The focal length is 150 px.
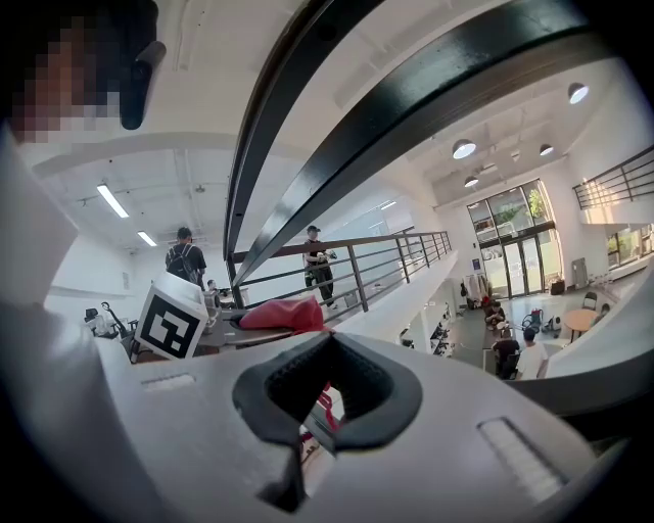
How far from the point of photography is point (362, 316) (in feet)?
5.265

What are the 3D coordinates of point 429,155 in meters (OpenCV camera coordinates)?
(2.837, -2.997, 3.566)

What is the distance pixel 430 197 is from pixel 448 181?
1.114 metres

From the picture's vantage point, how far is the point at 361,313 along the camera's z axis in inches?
67.18

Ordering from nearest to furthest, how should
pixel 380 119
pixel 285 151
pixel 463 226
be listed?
pixel 380 119 → pixel 285 151 → pixel 463 226

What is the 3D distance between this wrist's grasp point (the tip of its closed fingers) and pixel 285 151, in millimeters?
1902

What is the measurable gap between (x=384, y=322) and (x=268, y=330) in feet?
5.045

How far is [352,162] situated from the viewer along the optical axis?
87mm

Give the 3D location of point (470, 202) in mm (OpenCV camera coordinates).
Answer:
(5401, -2179, 4636)

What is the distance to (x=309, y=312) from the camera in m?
0.209

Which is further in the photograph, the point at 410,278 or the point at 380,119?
the point at 410,278

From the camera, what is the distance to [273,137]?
209mm

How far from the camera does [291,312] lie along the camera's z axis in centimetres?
20.7

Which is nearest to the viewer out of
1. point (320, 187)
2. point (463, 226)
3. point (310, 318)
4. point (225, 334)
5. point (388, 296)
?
point (320, 187)

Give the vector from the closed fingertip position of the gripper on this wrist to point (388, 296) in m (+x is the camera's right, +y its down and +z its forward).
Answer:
(0.797, 0.483, 1.945)

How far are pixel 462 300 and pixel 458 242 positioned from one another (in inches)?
97.55

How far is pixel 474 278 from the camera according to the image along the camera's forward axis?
4.754m

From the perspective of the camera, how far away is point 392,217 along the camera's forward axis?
14.702 ft

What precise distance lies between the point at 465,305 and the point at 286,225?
783.5 centimetres

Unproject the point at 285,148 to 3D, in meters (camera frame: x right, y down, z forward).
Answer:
(-0.515, -1.214, 1.455)

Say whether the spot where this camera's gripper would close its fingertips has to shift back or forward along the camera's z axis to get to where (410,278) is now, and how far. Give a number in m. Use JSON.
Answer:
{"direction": "forward", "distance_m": 2.601}

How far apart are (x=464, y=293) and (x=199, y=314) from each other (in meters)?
7.696

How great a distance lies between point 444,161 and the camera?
12.600 ft

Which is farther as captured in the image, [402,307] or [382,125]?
[402,307]

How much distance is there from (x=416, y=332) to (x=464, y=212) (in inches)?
220.94

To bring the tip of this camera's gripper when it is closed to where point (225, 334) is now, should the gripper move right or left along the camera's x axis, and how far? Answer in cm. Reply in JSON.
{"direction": "left", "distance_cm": 11.9}

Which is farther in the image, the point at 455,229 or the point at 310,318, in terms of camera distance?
the point at 455,229
